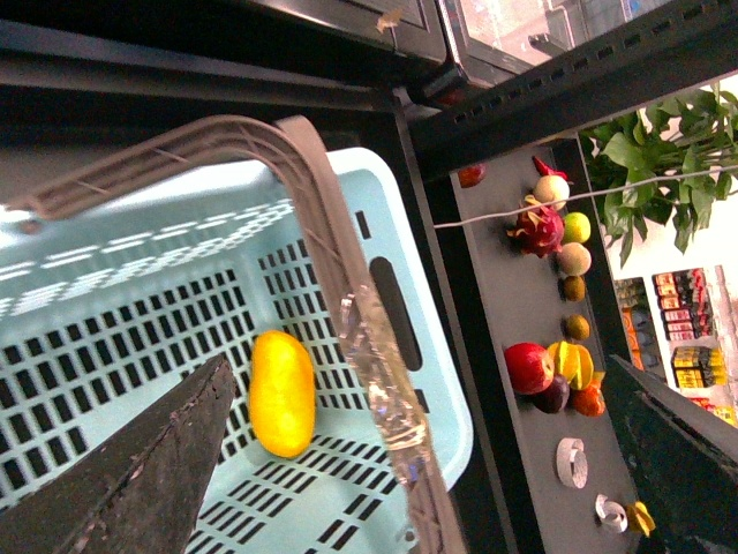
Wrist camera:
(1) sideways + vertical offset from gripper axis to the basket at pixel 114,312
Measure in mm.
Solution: left by 230; down by 154
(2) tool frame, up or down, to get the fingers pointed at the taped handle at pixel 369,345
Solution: down
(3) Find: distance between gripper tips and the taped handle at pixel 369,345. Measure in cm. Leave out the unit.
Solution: 6.7
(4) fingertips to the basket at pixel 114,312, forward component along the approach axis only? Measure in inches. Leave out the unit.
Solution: 9.9
